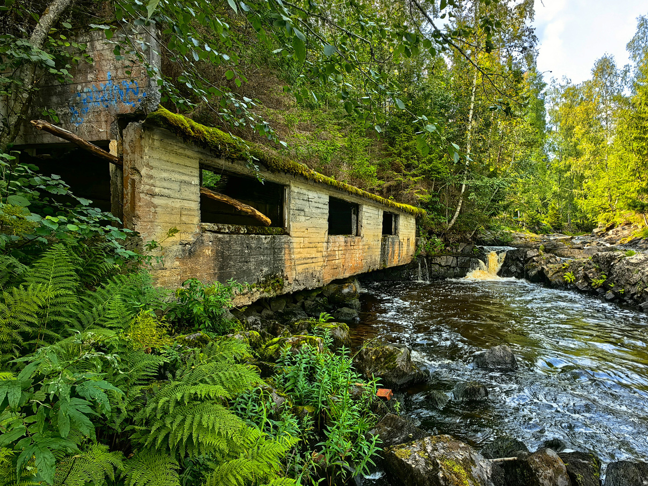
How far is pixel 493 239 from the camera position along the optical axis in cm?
2022

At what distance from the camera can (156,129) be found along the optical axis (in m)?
5.46

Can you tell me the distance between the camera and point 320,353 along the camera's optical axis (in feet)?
13.9

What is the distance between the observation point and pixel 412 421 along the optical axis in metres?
3.97

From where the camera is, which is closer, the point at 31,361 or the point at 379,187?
the point at 31,361

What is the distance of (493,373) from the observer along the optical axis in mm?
5193

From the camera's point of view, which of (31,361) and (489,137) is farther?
(489,137)

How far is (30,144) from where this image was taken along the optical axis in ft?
21.4

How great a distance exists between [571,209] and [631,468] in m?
34.6

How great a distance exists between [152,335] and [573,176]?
3711 centimetres

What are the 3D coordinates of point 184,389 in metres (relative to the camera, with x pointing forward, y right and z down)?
(2.17, -0.77, 0.87)

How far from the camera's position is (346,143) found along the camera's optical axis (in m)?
12.3

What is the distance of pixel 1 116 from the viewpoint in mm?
5758

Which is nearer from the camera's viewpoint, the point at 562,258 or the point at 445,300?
the point at 445,300

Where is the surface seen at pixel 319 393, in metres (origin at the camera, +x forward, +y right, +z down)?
(3.38, 0.01, 1.50)

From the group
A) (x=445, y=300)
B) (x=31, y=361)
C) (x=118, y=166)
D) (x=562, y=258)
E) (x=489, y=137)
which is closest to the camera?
(x=31, y=361)

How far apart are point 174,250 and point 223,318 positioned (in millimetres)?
1393

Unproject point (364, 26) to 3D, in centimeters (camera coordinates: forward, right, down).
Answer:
(262, 36, -168)

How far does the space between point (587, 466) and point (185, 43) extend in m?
5.15

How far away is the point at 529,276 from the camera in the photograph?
14.3m

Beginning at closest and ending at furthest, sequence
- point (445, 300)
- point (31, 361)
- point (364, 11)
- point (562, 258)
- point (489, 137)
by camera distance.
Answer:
point (31, 361) → point (364, 11) → point (445, 300) → point (562, 258) → point (489, 137)

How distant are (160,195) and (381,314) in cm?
602

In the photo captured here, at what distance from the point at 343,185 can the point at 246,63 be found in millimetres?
3819
